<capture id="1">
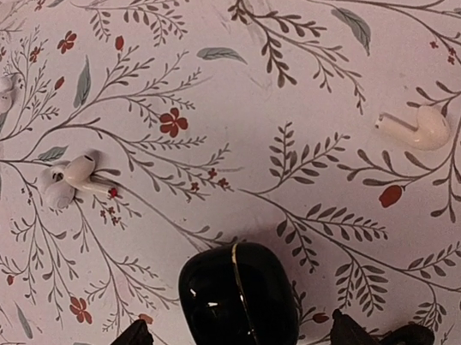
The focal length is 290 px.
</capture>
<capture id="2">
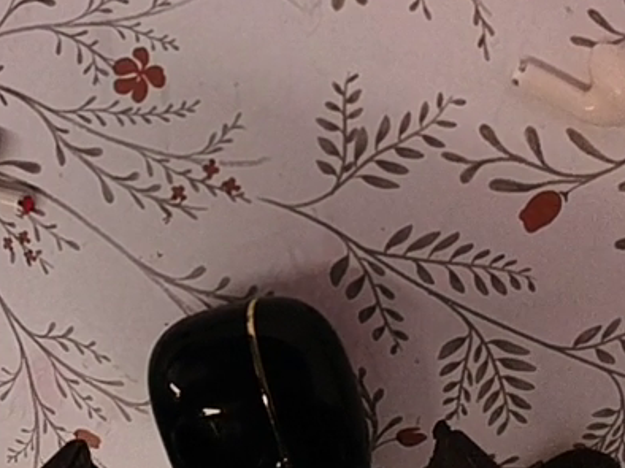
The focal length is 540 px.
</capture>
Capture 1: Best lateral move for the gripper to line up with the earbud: right.
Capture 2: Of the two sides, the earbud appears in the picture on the right.
